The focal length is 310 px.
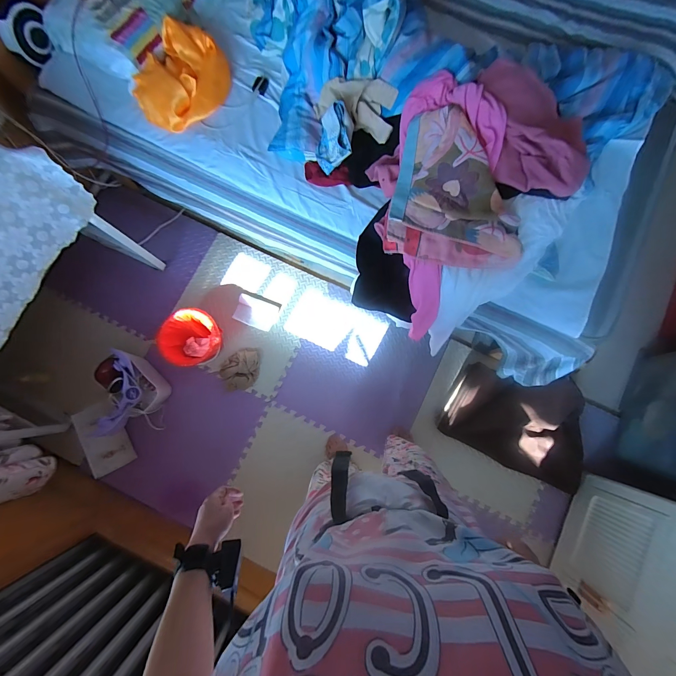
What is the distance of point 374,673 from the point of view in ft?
0.625

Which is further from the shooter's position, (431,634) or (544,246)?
(544,246)

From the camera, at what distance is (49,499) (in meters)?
1.031

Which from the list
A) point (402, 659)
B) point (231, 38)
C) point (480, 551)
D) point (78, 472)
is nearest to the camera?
point (402, 659)

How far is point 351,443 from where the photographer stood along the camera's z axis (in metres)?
1.273

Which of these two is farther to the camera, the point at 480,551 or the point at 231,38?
the point at 231,38

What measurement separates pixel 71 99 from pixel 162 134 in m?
0.278

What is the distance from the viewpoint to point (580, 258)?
0.839 m

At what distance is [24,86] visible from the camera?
35.55 inches

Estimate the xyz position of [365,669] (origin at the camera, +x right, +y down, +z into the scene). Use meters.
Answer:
(0.017, 0.204, 0.193)

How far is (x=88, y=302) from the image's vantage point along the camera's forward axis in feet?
4.415

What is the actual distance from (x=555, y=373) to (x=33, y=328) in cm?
194.3

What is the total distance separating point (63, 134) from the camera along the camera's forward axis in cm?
102.4

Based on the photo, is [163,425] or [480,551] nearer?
[480,551]

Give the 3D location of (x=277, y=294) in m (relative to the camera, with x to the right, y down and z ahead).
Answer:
(-0.263, -0.190, 1.363)

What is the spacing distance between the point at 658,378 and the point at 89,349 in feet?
7.310

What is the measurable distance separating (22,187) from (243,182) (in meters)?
0.510

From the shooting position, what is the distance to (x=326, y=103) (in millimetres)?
920

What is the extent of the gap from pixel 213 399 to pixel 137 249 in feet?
2.184

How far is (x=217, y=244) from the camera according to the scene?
138.1 cm

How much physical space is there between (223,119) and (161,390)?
3.229 ft

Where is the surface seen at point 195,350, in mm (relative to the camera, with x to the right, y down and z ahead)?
(-582, 52, 1275)

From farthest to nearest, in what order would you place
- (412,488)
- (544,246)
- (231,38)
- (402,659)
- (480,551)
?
(231,38) → (544,246) → (412,488) → (480,551) → (402,659)
